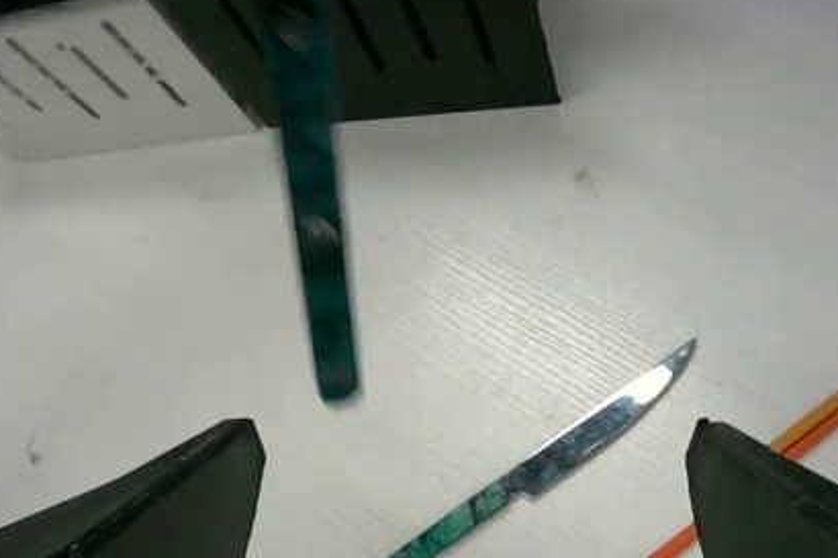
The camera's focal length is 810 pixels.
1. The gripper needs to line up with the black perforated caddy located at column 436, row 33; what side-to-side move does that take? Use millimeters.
left: 19
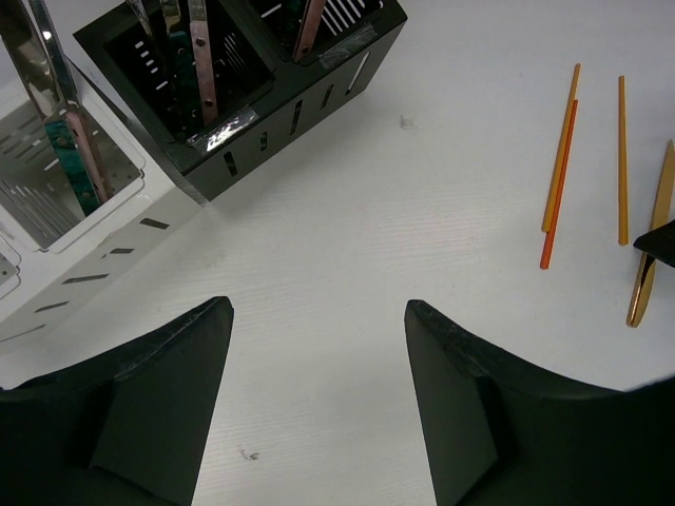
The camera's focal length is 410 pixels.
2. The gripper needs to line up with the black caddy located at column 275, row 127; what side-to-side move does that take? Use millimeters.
left: 38
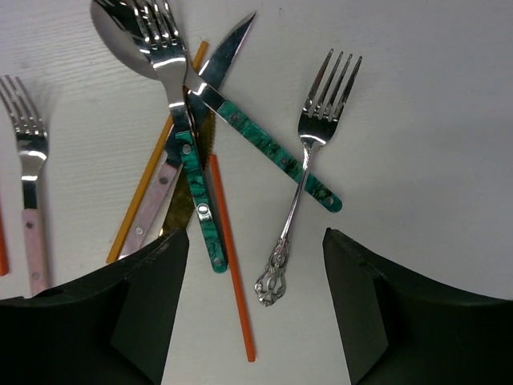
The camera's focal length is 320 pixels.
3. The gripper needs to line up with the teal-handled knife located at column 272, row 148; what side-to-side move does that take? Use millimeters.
right: 13
